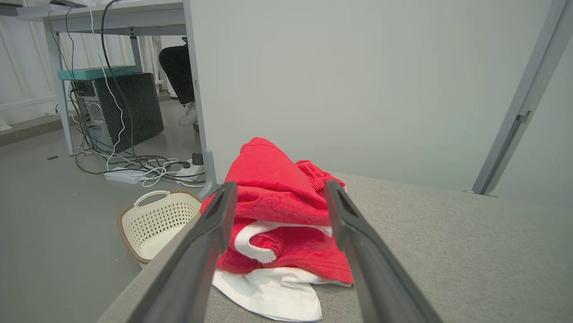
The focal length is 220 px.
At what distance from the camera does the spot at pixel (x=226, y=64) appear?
74.2cm
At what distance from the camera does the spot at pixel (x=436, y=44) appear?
56.5cm
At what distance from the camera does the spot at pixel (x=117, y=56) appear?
192.5cm
